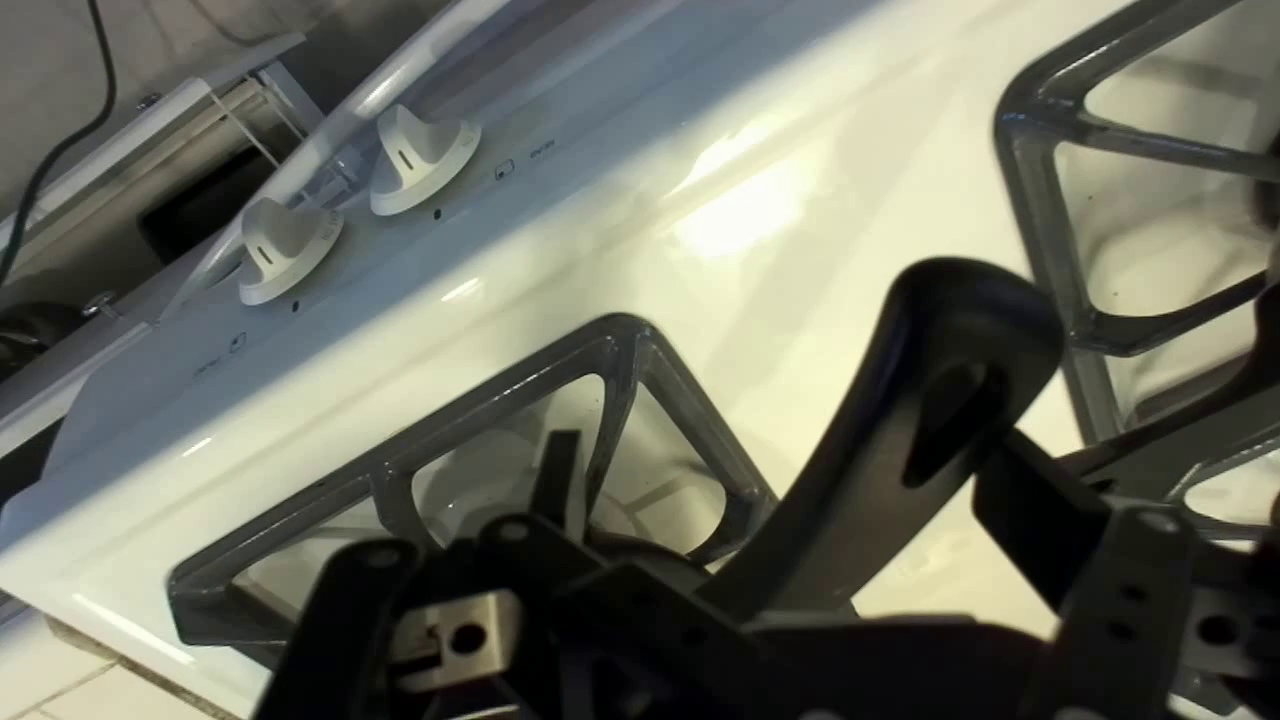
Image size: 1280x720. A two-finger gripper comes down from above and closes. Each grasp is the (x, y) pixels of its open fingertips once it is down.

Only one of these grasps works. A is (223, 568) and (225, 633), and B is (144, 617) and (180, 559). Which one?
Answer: A

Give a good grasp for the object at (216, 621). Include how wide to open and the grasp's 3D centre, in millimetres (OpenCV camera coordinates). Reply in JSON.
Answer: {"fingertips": [[146, 596], [305, 612]], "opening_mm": 66, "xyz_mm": [-190, 109, 335]}

